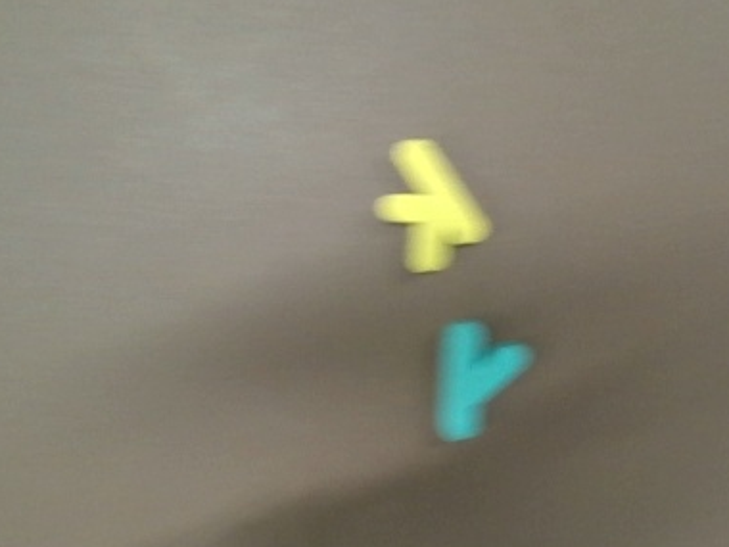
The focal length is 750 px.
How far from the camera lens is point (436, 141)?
214mm

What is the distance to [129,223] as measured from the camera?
0.213 meters

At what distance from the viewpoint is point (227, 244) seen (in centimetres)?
21.4

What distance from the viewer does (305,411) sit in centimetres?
21.8

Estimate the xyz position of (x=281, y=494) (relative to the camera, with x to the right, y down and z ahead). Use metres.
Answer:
(-0.025, 0.066, 0.220)

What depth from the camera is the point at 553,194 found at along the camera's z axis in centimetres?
21.7

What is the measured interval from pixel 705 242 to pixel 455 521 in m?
0.114

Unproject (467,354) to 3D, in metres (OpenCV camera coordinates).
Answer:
(0.030, 0.023, 0.213)

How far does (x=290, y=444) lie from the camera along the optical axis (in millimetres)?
219

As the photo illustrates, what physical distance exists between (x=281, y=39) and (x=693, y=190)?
0.420ft

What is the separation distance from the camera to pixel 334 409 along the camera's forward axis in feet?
0.717

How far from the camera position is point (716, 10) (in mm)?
215

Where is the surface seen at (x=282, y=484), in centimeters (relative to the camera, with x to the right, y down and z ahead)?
(-2.4, 6.3, 21.9)

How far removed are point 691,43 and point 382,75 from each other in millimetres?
92

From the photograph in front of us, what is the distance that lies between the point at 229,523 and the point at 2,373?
0.250 ft

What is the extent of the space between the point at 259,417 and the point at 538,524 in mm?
92

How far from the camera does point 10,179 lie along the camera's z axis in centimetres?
21.1

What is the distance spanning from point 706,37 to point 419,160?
0.309ft
